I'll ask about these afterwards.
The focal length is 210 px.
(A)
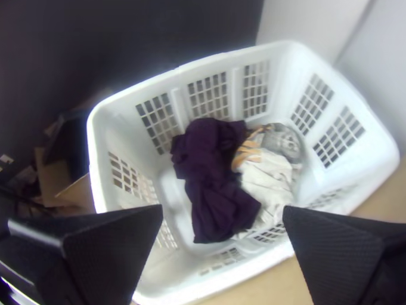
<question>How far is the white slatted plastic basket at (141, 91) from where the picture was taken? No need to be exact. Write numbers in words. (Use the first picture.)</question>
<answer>Forty-one centimetres</answer>
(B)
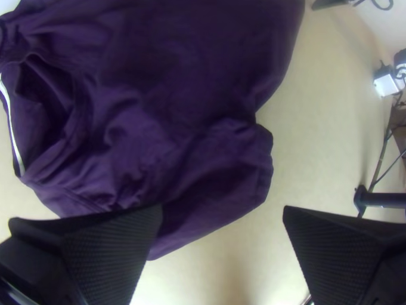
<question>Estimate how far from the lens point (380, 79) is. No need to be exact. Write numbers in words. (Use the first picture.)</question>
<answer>Forty-seven centimetres</answer>
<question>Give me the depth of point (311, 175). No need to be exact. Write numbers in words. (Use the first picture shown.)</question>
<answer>Fifty-two centimetres</answer>
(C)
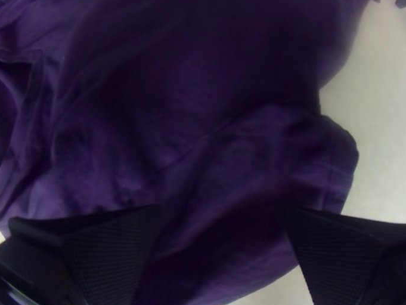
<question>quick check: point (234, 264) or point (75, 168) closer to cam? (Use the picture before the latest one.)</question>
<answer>Point (75, 168)</answer>
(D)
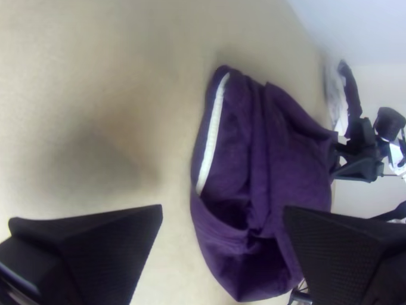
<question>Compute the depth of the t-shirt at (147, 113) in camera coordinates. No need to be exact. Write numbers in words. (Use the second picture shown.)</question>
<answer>Twenty-three centimetres</answer>
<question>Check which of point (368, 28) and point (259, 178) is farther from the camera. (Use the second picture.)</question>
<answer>Point (368, 28)</answer>
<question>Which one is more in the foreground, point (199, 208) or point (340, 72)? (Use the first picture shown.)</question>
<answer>Point (199, 208)</answer>
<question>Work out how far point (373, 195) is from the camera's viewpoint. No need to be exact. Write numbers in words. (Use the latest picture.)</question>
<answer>One hundred seven centimetres</answer>
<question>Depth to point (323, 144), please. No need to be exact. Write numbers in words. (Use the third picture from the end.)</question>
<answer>Thirty centimetres</answer>
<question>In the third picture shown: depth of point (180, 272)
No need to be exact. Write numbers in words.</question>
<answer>Ten centimetres</answer>
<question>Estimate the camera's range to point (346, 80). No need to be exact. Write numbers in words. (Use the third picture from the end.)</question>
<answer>Thirty-four centimetres</answer>
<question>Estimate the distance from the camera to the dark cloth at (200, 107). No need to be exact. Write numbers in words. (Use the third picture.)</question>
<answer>Eleven centimetres</answer>
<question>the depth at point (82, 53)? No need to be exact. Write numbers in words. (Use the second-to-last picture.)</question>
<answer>Eleven centimetres</answer>
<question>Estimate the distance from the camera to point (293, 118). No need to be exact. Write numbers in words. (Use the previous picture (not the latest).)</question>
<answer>Eleven centimetres</answer>
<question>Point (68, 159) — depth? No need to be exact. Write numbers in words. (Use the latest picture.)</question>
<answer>Nine centimetres</answer>
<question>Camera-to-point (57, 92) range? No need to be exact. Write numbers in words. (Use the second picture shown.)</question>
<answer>Twenty centimetres</answer>
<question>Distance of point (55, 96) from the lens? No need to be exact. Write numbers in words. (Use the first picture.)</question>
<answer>Sixty-one centimetres</answer>
